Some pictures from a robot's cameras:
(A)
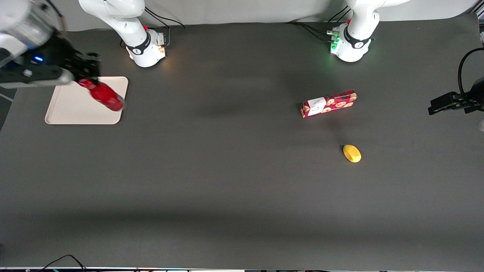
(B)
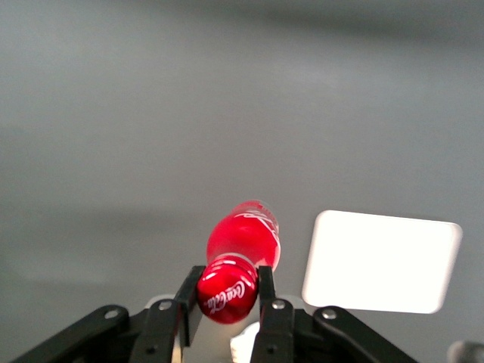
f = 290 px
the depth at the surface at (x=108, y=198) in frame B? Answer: ~66.9 cm.
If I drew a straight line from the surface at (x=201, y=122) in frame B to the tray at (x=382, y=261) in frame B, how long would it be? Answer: ~57.3 cm.
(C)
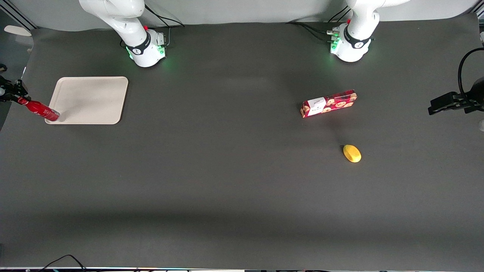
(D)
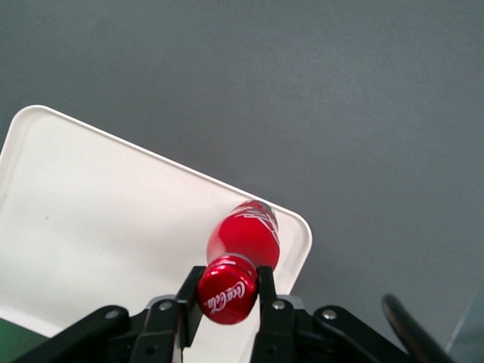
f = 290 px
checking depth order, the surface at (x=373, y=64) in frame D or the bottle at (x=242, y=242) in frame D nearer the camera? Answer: The bottle at (x=242, y=242) in frame D.
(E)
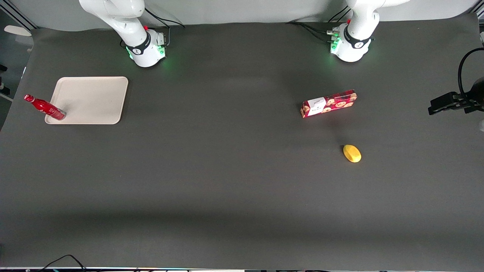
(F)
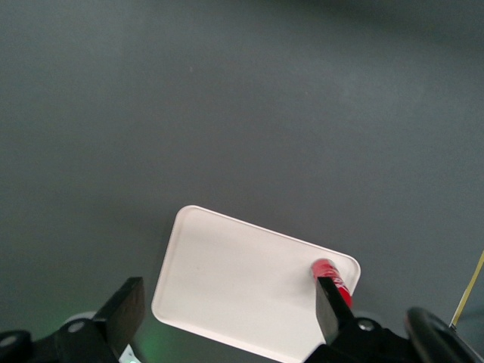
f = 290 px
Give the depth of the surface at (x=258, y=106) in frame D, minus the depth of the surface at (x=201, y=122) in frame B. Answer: -31.7 cm.
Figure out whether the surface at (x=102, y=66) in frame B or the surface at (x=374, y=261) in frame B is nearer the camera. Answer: The surface at (x=102, y=66) in frame B.
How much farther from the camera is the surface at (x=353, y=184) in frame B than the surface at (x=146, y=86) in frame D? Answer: 37.3 cm.
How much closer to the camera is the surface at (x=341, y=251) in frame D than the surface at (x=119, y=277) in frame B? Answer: 36.0 cm.
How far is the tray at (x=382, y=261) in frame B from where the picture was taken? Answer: ~74.9 cm.
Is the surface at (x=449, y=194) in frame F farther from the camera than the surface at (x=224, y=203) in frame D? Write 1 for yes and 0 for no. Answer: 1
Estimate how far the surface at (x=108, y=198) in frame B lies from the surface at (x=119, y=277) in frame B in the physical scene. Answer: ~19.9 cm.
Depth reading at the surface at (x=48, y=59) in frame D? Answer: ~32.9 cm.
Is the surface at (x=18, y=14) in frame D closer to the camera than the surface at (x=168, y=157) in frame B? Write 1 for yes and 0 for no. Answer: 1
